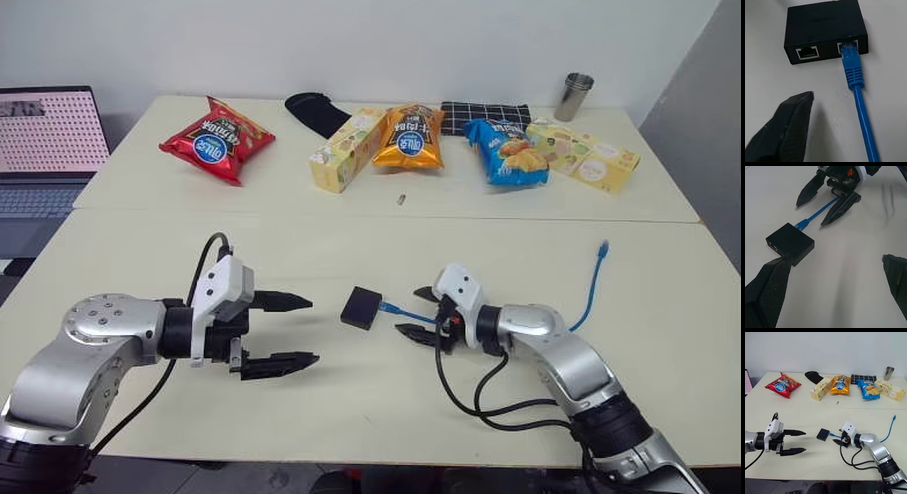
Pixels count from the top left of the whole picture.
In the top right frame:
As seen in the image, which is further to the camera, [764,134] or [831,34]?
[831,34]

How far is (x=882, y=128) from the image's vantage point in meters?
0.106

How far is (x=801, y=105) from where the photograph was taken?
84 mm

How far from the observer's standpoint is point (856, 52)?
126 mm

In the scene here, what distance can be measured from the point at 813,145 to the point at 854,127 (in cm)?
2.5

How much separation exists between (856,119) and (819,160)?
3.0cm

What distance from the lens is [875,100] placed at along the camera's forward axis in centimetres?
11.6

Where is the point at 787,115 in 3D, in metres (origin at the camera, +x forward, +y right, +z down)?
(0.072, -0.014, 0.013)

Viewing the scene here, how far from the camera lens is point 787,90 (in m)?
0.133

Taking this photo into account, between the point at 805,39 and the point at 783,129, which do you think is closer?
the point at 783,129

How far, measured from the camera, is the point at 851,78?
11.7 cm

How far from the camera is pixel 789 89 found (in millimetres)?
133

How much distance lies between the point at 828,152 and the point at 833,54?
0.067 m

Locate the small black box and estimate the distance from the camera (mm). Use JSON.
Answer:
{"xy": [826, 28], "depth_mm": 133}

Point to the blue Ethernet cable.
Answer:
(862, 123)

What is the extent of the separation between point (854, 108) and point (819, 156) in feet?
0.112

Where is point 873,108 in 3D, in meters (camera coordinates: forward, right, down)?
(0.114, 0.029, 0.017)

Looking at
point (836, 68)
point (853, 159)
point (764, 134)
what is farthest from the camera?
point (836, 68)

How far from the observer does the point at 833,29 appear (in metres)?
0.131
